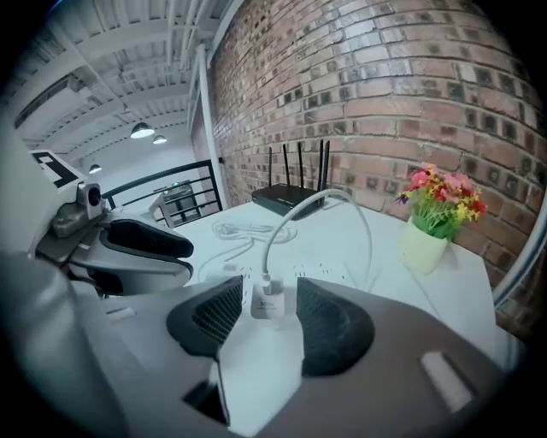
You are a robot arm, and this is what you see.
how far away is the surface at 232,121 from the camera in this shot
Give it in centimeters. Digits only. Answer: 97.9
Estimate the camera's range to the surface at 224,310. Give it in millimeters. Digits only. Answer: 76
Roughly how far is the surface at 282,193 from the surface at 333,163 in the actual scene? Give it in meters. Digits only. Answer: 0.227
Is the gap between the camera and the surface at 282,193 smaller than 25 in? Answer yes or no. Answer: Yes
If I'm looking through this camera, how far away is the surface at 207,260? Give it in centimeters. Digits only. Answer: 25.4
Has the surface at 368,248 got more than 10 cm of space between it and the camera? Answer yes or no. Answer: Yes
